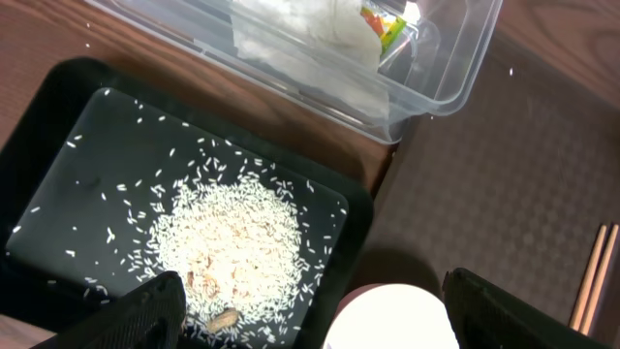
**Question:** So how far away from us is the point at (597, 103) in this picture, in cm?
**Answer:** Close to 36cm.

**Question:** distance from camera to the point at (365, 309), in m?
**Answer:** 0.26m from the camera.

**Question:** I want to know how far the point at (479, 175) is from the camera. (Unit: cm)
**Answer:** 33cm, roughly.

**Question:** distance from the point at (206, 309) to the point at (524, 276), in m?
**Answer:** Close to 0.32m.

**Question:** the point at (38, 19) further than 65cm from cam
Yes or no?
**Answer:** no

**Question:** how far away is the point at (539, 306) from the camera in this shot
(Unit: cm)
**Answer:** 33cm from the camera.

